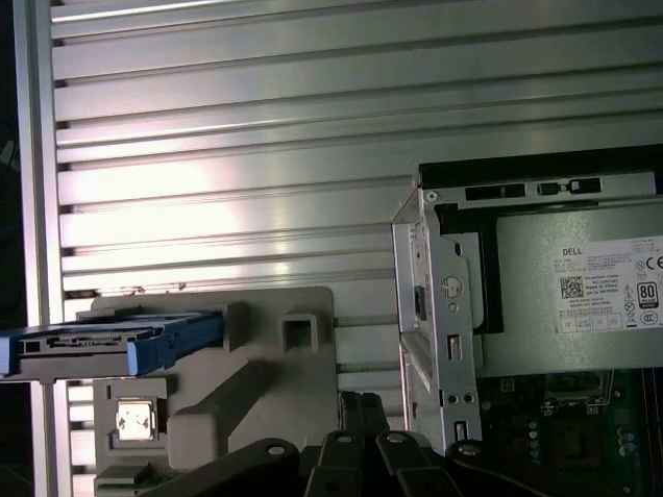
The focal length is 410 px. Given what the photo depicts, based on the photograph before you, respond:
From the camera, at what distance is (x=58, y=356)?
0.698 ft

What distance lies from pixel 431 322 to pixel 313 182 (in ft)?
0.68

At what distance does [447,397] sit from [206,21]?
0.38 m

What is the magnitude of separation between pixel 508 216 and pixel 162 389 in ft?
1.00

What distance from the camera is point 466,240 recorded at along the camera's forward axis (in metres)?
0.18

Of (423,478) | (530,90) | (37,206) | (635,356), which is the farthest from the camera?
(37,206)

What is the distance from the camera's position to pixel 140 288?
0.37m

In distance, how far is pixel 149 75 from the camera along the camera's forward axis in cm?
38.0

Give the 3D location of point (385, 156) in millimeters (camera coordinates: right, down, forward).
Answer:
(47, -80, 362)

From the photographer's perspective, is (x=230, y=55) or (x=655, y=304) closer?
(x=655, y=304)

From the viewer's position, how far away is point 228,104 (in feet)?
1.23

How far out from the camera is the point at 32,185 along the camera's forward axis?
382 millimetres

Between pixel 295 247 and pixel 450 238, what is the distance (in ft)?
0.65

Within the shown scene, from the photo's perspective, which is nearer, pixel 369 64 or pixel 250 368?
pixel 250 368

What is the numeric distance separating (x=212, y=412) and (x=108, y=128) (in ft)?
0.96

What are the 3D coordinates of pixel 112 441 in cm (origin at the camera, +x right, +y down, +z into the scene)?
(-19.0, 16.7, 35.0)

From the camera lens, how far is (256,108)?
14.63 inches

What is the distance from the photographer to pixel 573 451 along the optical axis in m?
0.32

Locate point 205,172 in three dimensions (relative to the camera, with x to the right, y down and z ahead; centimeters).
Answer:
(-11.3, -6.9, 37.2)

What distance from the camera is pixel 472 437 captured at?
17.8 centimetres

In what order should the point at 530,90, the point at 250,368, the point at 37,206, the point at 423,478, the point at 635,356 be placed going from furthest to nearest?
1. the point at 37,206
2. the point at 530,90
3. the point at 250,368
4. the point at 635,356
5. the point at 423,478

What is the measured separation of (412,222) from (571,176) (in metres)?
0.16
